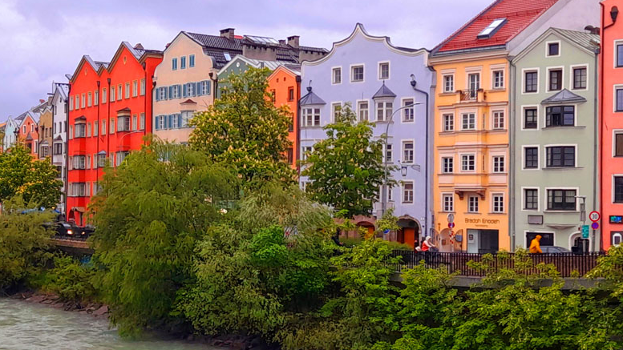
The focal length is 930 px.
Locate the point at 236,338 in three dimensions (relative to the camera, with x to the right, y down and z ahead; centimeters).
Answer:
(-346, 752, 4259)

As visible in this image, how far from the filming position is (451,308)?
34676 millimetres

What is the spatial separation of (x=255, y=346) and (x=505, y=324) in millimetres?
12768

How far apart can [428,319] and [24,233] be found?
3359cm

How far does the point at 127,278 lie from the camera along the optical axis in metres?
42.3

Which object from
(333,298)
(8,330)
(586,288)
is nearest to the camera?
(586,288)

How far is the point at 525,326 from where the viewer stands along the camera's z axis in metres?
32.3

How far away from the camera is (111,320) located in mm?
45127

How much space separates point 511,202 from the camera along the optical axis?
54.7m

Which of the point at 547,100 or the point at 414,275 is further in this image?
the point at 547,100

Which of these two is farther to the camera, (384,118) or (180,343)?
(384,118)

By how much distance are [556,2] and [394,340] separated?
95.6 ft

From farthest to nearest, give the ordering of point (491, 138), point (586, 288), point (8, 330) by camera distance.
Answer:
1. point (491, 138)
2. point (8, 330)
3. point (586, 288)

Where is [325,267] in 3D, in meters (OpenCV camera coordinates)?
(0.59, 3.99, 40.01)

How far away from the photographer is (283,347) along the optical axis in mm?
39510

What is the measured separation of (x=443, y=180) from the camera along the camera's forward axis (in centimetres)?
5779

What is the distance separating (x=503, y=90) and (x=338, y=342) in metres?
23.9

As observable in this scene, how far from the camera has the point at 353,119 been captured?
54.0 metres

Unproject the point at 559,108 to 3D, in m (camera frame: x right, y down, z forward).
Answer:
(14.21, -3.82, 52.95)

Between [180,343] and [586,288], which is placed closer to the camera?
[586,288]

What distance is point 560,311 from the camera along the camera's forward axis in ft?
105

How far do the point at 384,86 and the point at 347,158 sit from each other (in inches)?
503

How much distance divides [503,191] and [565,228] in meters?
4.67
